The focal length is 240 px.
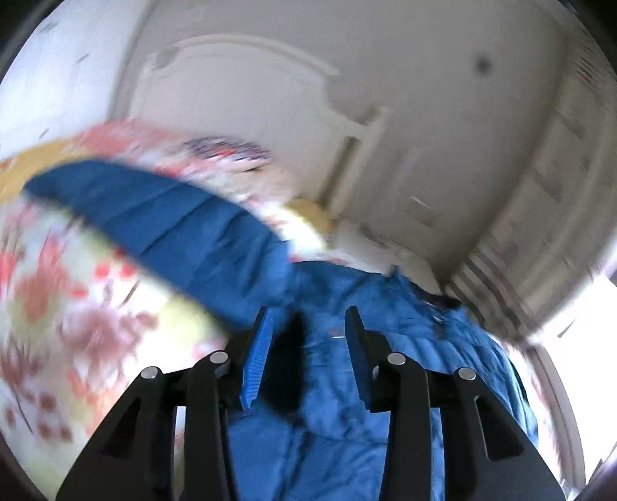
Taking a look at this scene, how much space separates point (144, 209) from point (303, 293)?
21.4 centimetres

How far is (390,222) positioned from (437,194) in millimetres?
277

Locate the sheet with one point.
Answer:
(77,316)

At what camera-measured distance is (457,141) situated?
0.859 meters

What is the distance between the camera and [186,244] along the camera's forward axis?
21.4 centimetres

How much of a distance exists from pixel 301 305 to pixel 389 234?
962mm

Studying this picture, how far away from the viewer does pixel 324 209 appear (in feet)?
3.582

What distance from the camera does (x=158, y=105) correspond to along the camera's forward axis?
3.283ft

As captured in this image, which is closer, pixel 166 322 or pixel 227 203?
pixel 166 322

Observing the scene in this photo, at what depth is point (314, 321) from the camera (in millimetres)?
237

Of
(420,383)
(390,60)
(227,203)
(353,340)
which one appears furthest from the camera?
(390,60)

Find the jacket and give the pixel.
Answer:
[216,247]

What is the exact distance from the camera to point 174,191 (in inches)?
9.90

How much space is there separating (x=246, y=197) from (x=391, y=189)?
81.6cm

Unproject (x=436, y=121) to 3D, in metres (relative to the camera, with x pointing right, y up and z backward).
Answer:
(0.572, 0.603, -0.843)

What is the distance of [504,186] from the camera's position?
870 mm

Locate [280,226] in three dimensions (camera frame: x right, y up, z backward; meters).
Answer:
(-0.053, 0.050, -0.418)

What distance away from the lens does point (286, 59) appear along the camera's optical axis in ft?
2.682

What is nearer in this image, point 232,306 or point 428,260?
point 232,306
